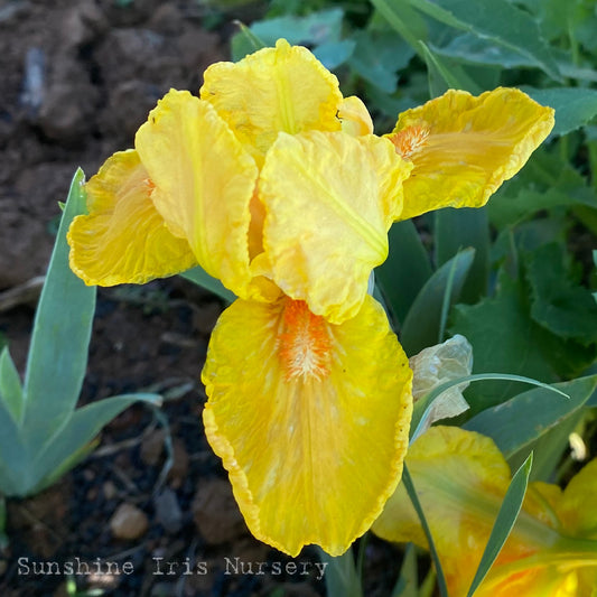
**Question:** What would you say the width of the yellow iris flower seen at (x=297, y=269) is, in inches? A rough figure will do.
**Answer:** 4in

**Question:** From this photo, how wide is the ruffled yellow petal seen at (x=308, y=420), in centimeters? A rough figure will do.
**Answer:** 4cm

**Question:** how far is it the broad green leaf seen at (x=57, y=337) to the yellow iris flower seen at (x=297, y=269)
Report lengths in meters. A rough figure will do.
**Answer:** 0.10m

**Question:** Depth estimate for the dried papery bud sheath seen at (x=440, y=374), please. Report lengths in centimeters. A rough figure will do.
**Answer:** 26cm

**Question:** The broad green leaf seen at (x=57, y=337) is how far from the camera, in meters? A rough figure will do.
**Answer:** 0.30m

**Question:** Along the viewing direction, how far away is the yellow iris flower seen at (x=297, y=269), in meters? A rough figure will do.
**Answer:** 0.23m

